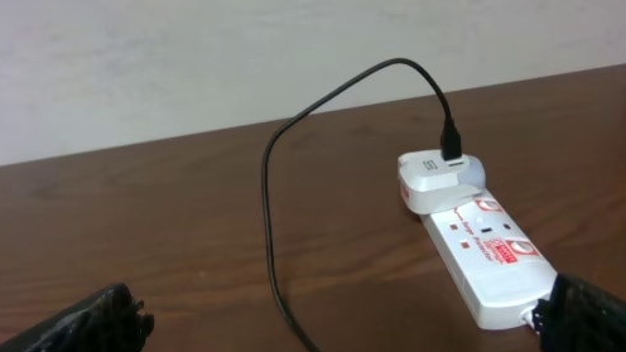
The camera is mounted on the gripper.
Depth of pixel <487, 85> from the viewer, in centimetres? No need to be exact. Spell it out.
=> Sixty-two centimetres.
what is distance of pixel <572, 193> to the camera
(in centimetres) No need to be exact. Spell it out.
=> Thirty-eight centimetres.
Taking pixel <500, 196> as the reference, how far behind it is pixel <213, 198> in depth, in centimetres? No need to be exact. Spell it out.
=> Six centimetres.
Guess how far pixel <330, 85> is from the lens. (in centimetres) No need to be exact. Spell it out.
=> Sixty centimetres.
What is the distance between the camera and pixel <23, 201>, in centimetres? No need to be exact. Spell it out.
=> Fifty-two centimetres.
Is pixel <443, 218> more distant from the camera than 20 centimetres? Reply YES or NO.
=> YES.
